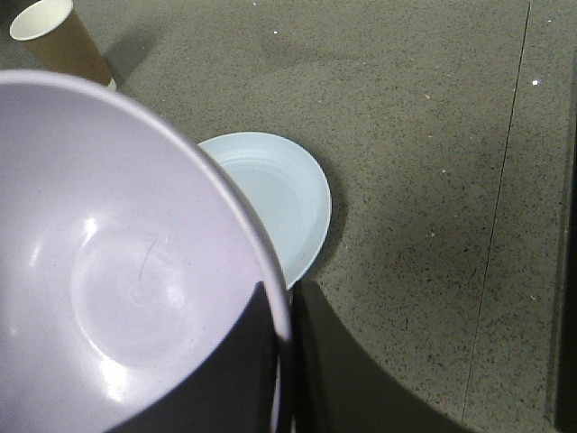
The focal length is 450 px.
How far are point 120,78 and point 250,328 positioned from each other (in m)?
0.68

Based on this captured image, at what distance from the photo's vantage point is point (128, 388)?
6.06 inches

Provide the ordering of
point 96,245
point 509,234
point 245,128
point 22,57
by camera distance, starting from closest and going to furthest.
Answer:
point 96,245, point 509,234, point 245,128, point 22,57

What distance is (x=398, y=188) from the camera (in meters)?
0.46

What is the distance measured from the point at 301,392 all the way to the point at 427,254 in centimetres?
34.6

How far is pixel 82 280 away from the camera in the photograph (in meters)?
0.16

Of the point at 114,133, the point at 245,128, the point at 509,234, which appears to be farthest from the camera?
the point at 245,128

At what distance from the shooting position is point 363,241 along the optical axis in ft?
1.42

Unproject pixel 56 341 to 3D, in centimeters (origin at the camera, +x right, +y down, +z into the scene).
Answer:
(-8.3, 4.9, 15.8)

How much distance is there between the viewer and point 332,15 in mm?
647

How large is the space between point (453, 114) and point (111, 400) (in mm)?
449

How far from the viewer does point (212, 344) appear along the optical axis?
0.477 feet

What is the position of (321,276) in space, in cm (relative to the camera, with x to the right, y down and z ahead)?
(2.9, 7.1, 42.4)

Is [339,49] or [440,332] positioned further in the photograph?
[339,49]

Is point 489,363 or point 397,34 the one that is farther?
point 397,34

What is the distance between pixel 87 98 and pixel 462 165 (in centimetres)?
40.6

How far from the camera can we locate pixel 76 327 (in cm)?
16.0

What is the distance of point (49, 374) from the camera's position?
0.15 metres

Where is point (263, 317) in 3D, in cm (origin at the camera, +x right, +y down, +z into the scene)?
(-0.6, 2.4, 9.5)

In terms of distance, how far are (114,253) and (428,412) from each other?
125 millimetres

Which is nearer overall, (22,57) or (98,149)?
(98,149)

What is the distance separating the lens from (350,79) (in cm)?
56.4

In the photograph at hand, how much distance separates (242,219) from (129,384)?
85mm
